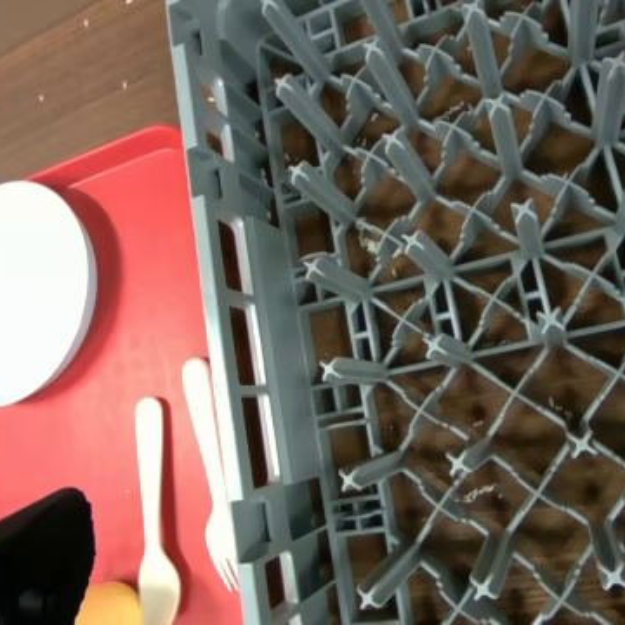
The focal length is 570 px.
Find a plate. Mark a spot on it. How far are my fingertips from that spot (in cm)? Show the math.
Where the fingertips would meet: at (359, 517), depth ≈ 9.5 cm
Plate: at (7, 287), depth ≈ 47.3 cm
Forward = object depth − fingertip depth = 47.3 − 9.5 = 37.8 cm
Right of the fingertips ≈ -29.8 cm
Down from the fingertips ≈ -5.5 cm
Straight-line distance = √(forward² + right² + down²) = √(37.8² + (-29.8)² + (-5.5)²) = 48.4 cm
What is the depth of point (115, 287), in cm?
43.7
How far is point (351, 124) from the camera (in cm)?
37.4
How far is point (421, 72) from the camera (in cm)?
36.9
